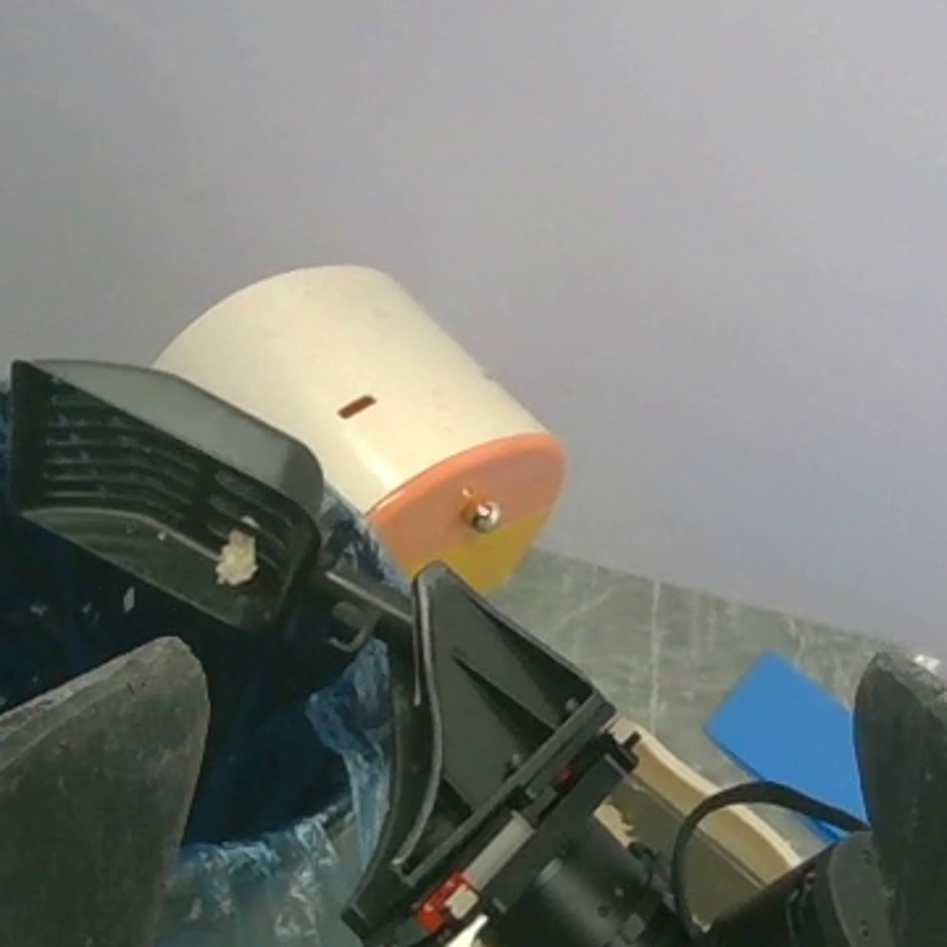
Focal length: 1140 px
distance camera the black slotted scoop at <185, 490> 38 centimeters
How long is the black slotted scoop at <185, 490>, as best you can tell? 11 centimeters
